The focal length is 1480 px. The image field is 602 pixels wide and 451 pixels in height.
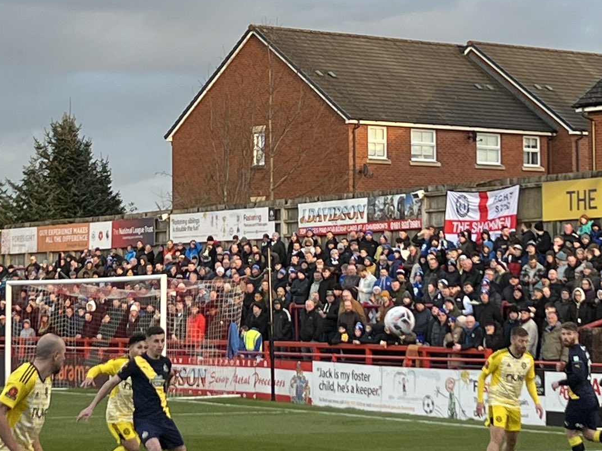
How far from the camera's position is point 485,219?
37325 mm

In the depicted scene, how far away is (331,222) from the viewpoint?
4202cm

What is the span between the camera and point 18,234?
5493 centimetres

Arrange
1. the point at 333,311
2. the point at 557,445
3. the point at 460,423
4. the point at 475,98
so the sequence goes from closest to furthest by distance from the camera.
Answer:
the point at 557,445 → the point at 460,423 → the point at 333,311 → the point at 475,98

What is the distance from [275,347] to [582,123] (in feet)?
95.6

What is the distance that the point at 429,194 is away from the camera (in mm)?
38891

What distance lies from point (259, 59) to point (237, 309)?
24661mm

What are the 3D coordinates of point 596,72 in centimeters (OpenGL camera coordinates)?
(1307, 682, -6655)

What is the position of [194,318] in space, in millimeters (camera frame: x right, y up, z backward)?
(-2658, -2316, -36834)

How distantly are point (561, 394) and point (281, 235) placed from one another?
56.2 feet

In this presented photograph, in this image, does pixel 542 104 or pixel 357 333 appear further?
pixel 542 104

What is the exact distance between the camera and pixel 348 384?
103ft

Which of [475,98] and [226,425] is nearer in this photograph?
[226,425]

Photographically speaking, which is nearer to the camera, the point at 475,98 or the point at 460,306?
the point at 460,306

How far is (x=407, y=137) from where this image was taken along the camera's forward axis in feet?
184

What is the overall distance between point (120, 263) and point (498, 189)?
1264 cm

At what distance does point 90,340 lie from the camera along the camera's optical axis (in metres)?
38.1

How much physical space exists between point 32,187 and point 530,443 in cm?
4946

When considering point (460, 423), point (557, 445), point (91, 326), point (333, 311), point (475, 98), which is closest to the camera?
point (557, 445)

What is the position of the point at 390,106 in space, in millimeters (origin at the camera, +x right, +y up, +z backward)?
(3379, 4505, -56262)

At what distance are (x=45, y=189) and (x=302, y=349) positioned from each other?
3782 centimetres

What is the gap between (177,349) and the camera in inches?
1450

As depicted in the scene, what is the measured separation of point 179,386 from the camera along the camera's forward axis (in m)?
35.9
